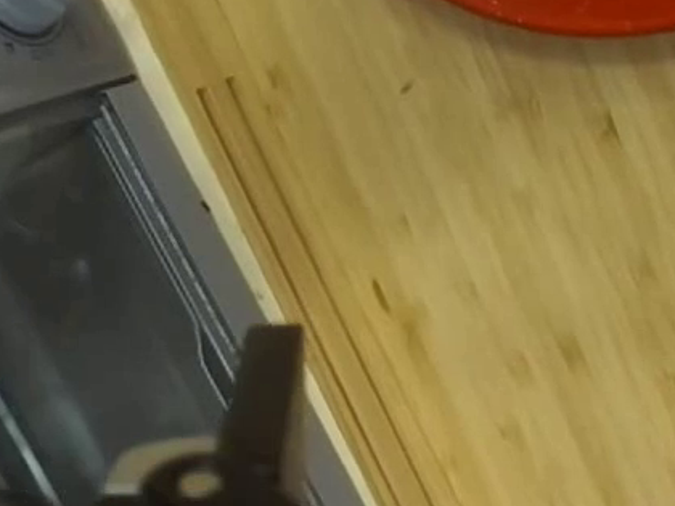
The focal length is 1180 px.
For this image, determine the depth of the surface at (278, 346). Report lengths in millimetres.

~149 millimetres

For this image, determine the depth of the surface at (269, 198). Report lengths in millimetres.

~519 millimetres

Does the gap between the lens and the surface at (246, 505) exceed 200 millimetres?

no

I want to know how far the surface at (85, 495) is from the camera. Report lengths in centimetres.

~52 centimetres

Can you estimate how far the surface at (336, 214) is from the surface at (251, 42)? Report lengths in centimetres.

~8 centimetres

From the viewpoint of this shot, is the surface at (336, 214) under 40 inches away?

yes

